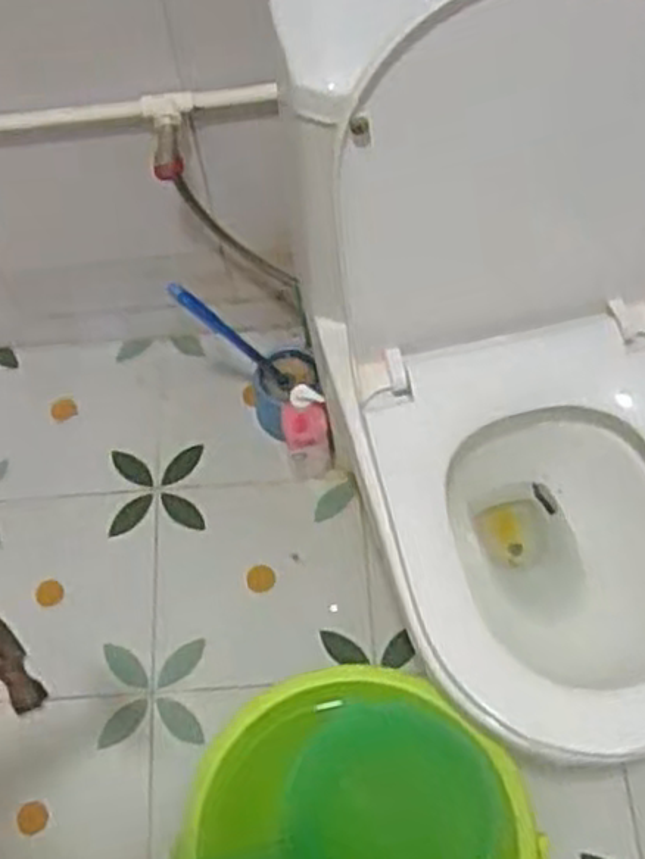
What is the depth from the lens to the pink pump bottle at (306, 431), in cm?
137.9
